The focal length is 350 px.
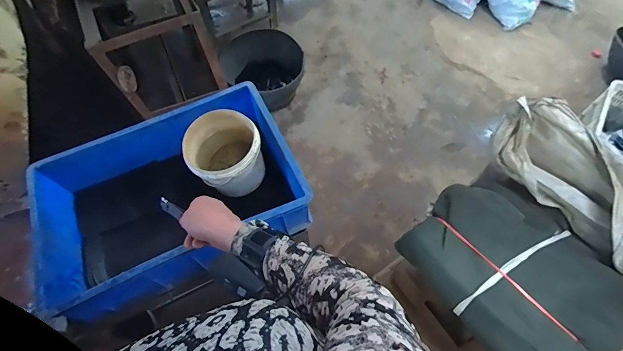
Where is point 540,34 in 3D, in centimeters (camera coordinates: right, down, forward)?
(137.0, -84.4, 209.4)

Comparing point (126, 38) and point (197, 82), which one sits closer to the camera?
point (126, 38)

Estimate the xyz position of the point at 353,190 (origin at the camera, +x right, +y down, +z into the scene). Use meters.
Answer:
(0.185, 0.065, 1.557)

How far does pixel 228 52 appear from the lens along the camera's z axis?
178.5 centimetres

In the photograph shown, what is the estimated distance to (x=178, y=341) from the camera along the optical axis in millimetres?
295

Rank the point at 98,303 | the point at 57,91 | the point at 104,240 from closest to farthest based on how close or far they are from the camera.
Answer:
the point at 98,303
the point at 104,240
the point at 57,91

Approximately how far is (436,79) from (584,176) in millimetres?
1326

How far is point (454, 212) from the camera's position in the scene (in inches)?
28.39

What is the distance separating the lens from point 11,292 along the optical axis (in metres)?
1.39

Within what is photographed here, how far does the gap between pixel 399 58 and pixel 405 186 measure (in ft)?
2.63

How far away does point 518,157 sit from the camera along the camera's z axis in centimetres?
67.8

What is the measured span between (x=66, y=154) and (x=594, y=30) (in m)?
2.66

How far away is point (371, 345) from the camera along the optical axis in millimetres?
246

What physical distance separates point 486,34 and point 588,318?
185.9 centimetres

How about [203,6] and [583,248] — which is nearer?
[583,248]

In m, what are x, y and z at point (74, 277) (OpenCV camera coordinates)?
(-0.487, 0.209, 0.721)

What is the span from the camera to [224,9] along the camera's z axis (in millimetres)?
2076

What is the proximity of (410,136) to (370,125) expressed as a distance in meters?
0.20

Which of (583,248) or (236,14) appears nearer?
(583,248)

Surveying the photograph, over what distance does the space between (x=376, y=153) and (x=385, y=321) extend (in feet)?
4.62

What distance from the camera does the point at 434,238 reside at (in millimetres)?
707

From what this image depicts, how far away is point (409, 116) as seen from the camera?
1746 mm

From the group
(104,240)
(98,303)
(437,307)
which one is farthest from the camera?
(437,307)
